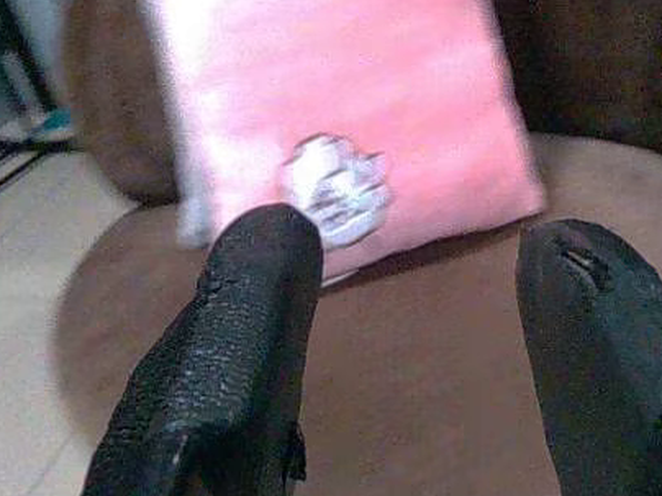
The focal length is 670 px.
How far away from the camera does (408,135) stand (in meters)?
0.482

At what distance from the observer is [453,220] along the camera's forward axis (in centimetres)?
51.6

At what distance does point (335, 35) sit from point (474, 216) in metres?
0.179

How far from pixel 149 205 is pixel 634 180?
1.696ft

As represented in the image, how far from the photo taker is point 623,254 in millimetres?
81

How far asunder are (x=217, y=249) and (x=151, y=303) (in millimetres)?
525

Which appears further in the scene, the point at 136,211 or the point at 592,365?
the point at 136,211

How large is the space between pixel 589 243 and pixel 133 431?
0.058 m

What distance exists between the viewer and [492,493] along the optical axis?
391 millimetres

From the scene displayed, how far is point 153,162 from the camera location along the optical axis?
729mm

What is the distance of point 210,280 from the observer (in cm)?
7.6

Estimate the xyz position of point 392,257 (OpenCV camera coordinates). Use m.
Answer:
(0.050, 0.007, 0.540)

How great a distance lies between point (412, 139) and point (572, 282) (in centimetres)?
41.4

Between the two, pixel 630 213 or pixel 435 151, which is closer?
pixel 435 151

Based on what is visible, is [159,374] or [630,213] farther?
[630,213]

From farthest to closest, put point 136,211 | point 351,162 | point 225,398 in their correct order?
point 136,211 → point 351,162 → point 225,398

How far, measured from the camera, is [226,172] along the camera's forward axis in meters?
0.491

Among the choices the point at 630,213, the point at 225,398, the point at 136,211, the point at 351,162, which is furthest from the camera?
the point at 136,211

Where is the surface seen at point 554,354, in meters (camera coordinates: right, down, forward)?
(0.029, 0.014, 0.088)

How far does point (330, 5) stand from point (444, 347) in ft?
0.821

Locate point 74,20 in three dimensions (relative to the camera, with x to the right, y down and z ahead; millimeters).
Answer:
(-269, -239, 701)

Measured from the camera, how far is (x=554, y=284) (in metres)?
0.086

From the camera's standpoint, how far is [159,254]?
650 mm
